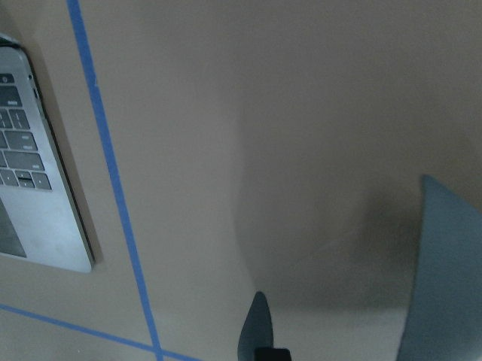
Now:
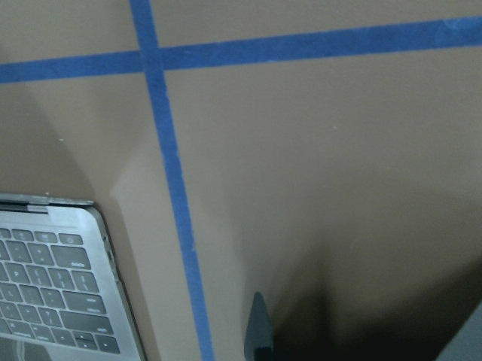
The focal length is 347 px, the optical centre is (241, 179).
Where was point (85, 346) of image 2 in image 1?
[25, 185]
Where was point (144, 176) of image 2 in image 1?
[55, 18]
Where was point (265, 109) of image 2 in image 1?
out of view
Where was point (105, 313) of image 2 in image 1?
[37, 150]
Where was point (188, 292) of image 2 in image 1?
[97, 127]
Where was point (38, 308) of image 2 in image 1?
out of view
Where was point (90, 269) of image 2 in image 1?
[22, 106]
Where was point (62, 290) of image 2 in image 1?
[4, 130]
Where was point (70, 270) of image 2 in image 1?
[8, 109]
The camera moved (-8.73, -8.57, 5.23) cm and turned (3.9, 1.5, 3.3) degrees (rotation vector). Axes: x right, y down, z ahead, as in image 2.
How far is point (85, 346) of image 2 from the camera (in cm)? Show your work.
Same point in image 1: (25, 185)
Lens distortion: small
Without the rotation = (25, 185) rotated by (-3.9, -1.5, -3.3) degrees = (13, 222)
Shift in y = 222 - 346 = -124 px
Pixels from centre = 222 - 179 = 43 px
Depth = (focal length × move down - pixels from centre × move ahead) / shift = (347 × (-8.57) - 43 × 5.23) / (-124) = (-2973.79 - 224.89) / (-124) = -3198.68 / (-124) = 25.8 cm
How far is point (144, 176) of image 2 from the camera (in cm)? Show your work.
Same point in image 1: (55, 18)
Lens distortion: small
Without the rotation = (55, 18) rotated by (-3.9, -1.5, -3.3) degrees = (40, 55)
Shift in y = 55 - 176 = -121 px
Pixels from centre = 55 - 179 = -124 px
Depth = (focal length × move down - pixels from centre × move ahead) / shift = (347 × (-8.57) - (-124) × 5.23) / (-121) = (-2973.79 - (-648.52)) / (-121) = -2325.27 / (-121) = 19.2 cm
